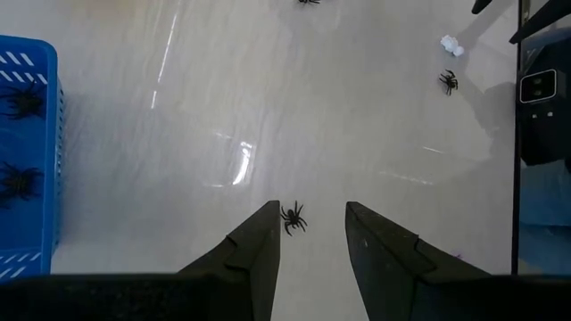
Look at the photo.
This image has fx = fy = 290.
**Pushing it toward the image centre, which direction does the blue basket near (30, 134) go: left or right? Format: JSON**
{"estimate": "right"}

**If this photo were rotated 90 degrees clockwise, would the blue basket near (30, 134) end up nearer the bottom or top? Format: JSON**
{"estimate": "top"}

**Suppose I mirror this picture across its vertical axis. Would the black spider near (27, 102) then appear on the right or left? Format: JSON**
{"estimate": "right"}

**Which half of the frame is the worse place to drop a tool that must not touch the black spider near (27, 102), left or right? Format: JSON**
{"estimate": "left"}

